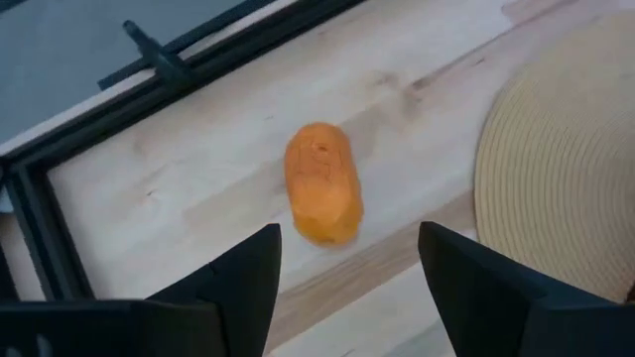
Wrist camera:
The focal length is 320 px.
left/right shift for the carrot at (320, 172): 1.0 cm to the left
the carrot at (320, 172) along-axis offset from the jaw tips: 10.8 cm
